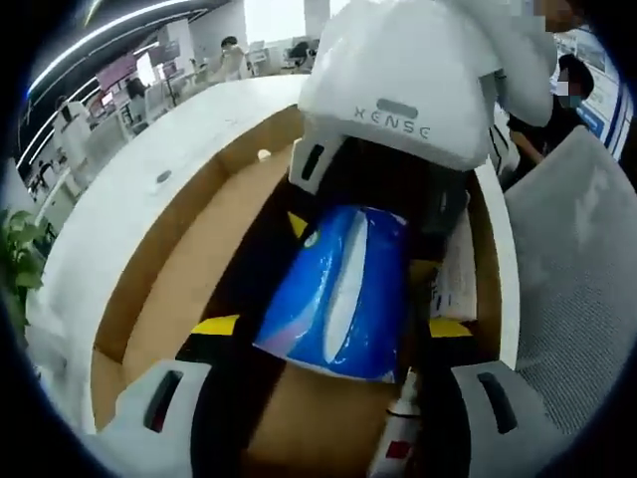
point (x=405, y=381) or point (x=283, y=122) nearer camera ... point (x=405, y=381)
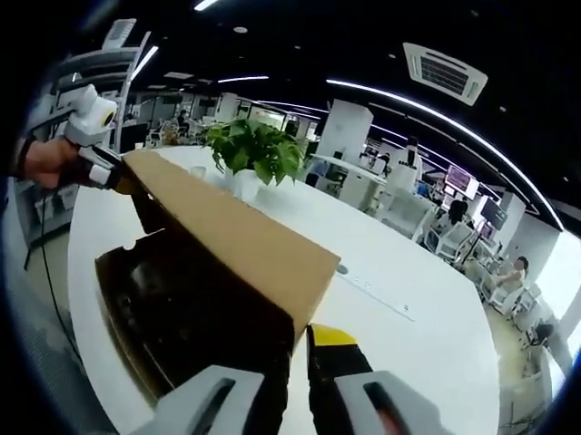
point (x=234, y=124) or point (x=407, y=203) nearer camera ... point (x=234, y=124)
